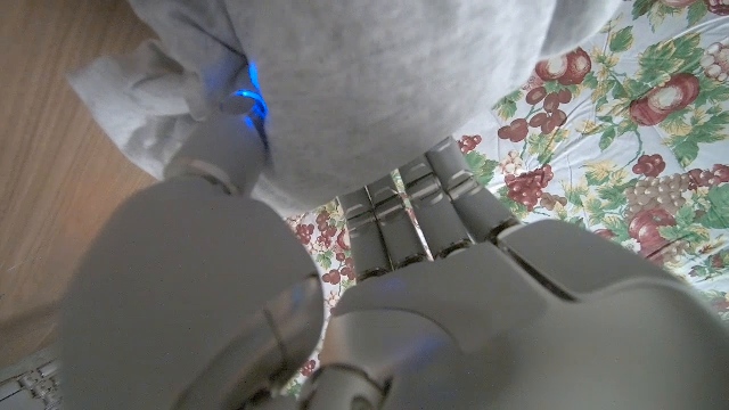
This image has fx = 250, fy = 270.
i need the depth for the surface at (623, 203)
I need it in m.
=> around 0.485 meters
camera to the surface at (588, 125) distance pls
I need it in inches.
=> around 19.5 inches
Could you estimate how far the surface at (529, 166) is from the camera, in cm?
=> around 52.3 centimeters
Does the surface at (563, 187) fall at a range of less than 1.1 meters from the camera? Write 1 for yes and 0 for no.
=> 1
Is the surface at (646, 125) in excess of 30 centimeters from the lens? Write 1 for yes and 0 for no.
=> 1
